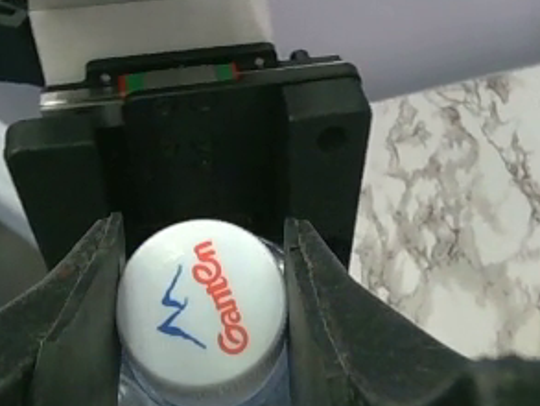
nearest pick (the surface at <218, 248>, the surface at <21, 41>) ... surface at <218, 248>
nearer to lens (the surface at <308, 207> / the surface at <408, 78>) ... surface at <308, 207>
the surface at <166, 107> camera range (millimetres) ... 177
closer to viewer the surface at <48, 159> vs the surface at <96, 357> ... surface at <96, 357>
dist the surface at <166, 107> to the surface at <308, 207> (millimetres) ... 44
